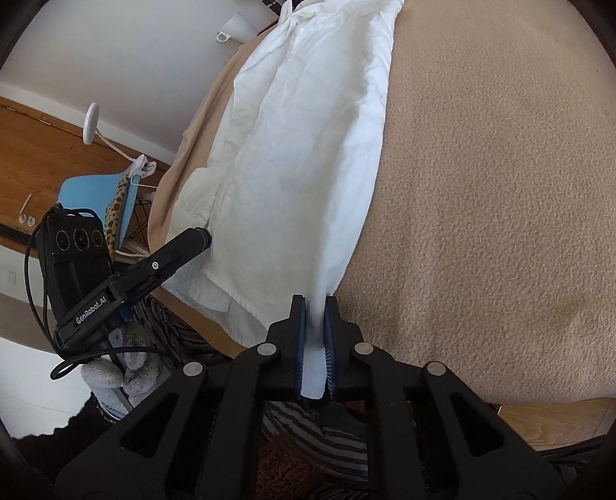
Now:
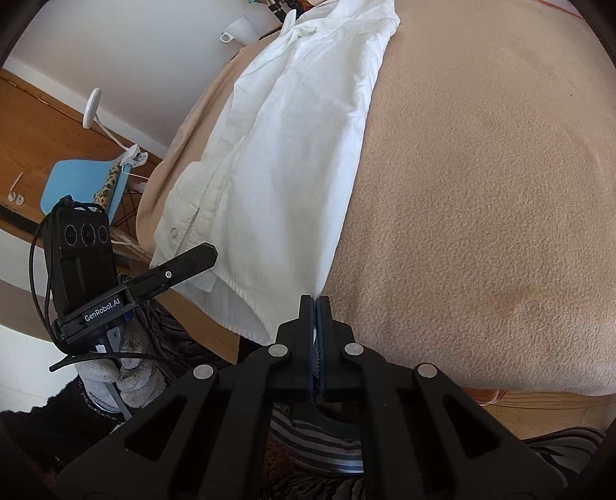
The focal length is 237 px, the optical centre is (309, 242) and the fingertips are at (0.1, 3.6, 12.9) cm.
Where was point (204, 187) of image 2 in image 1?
[212, 196]
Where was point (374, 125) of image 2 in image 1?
[398, 111]
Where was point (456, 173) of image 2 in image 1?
[501, 164]
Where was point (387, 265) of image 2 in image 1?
[431, 280]
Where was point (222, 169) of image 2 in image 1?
[229, 174]
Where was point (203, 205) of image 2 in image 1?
[213, 217]
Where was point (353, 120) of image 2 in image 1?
[361, 107]
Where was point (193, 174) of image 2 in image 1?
[199, 182]
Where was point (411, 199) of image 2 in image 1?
[454, 197]
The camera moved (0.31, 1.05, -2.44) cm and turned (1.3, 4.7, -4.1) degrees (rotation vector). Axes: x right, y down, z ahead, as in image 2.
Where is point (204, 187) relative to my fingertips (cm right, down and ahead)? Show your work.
Match in image 1: (212, 196)
Lens distortion: too large to triangulate
Depth ≈ 21.1 cm
Right of the camera ≈ -10.2 cm
Down from the camera ≈ -5.3 cm
Offset = (right, down, depth) − fingertips = (-10.2, -5.3, 21.1) − (0.1, 3.6, 12.9) = (-10.3, -8.9, 8.2) cm
Between the fingers? no
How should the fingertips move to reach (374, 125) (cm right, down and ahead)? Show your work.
Match in image 1: (398, 111)
Lens distortion: too large to triangulate
Depth ≈ 15.4 cm
Right of the camera ≈ 4.7 cm
Down from the camera ≈ -8.5 cm
Offset = (right, down, depth) − fingertips = (4.7, -8.5, 15.4) − (0.1, 3.6, 12.9) = (4.6, -12.1, 2.5) cm
Between the fingers? no
